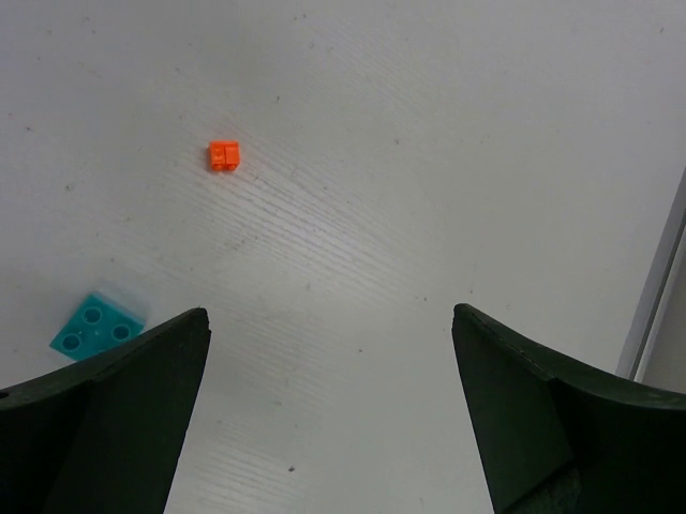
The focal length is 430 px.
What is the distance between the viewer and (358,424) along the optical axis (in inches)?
11.28

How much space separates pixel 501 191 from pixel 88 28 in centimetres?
29.1

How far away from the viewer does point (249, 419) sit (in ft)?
0.85

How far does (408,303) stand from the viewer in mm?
301

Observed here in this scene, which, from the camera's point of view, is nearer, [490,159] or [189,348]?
[189,348]

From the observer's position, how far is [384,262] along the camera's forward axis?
294 millimetres

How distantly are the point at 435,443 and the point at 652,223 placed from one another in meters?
0.30

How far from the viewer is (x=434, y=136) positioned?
0.31m

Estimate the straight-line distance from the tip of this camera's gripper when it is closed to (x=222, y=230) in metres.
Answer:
0.13

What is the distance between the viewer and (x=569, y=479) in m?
0.07

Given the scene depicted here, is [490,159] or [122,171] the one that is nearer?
[122,171]

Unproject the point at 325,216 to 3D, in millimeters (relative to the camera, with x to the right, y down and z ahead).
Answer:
(-13, -28, 278)

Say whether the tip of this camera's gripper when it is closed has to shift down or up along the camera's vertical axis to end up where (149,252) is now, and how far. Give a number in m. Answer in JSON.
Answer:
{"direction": "up", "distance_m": 0.024}

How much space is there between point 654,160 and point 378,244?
30.8 centimetres

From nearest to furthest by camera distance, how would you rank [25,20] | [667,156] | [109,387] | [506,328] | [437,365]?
[109,387] → [506,328] → [25,20] → [437,365] → [667,156]

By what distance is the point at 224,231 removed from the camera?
0.25m

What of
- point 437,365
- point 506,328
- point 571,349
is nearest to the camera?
point 506,328

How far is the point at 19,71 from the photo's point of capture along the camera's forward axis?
8.52 inches

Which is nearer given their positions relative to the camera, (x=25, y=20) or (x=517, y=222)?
(x=25, y=20)

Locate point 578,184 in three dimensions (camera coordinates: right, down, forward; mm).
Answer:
(202, -65, 364)

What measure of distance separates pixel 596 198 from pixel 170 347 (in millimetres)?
381

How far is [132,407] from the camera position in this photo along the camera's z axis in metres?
0.10

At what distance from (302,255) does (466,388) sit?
16.0cm

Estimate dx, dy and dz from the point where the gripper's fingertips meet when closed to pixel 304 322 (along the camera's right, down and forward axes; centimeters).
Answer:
(-2.1, 2.1, 12.4)

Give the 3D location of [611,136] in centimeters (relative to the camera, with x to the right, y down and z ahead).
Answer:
(24.1, -11.2, 38.0)

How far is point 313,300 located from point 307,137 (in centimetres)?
10.5

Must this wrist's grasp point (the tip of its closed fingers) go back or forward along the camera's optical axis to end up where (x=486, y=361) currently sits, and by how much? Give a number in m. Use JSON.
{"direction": "back", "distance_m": 0.036}
